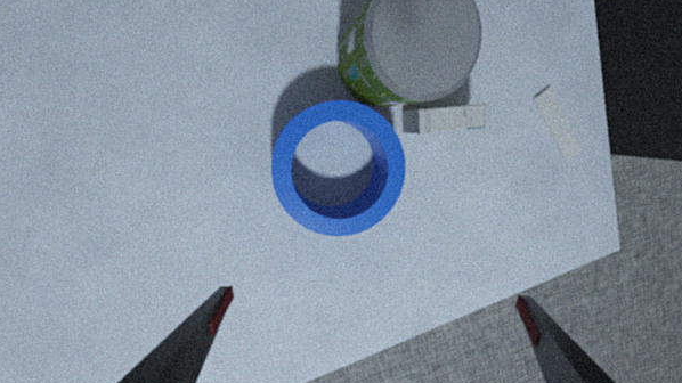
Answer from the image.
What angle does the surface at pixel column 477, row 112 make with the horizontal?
0 deg
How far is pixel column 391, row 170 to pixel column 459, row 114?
0.072m
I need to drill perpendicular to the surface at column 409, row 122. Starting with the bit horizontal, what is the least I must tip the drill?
0 deg
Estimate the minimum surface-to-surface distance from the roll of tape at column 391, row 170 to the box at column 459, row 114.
0.019m
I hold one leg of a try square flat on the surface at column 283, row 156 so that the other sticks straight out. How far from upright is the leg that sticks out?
0 deg
